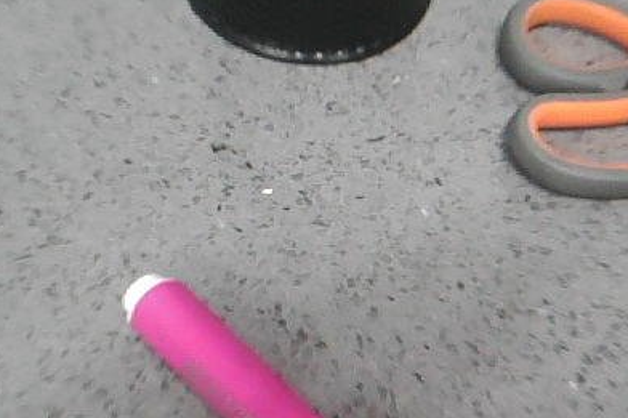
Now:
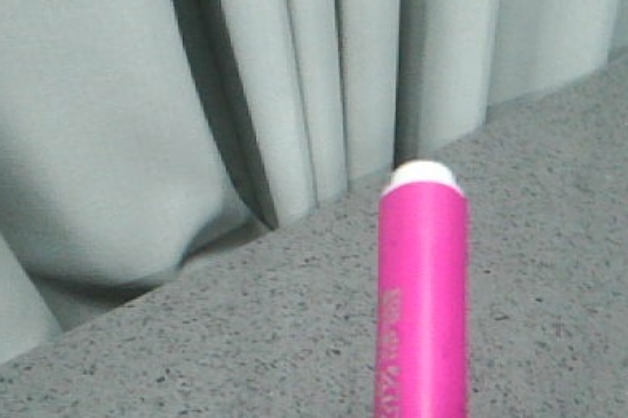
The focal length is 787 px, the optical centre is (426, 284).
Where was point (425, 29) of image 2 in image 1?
out of view
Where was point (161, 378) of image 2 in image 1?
out of view
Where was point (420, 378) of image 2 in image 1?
moved
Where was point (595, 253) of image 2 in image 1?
out of view
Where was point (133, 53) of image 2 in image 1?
out of view
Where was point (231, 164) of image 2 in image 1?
out of view
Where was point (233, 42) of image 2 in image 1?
out of view
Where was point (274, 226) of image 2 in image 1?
out of view
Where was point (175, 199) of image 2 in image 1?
out of view
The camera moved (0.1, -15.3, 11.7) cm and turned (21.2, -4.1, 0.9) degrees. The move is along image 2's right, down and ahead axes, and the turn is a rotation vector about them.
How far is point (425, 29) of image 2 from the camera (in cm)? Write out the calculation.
Match in image 1: out of view, so can't triangulate
Depth by eye ≈ 41.6 cm
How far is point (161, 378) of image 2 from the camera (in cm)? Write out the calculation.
Match in image 1: out of view, so can't triangulate
Depth by eye ≈ 29.5 cm
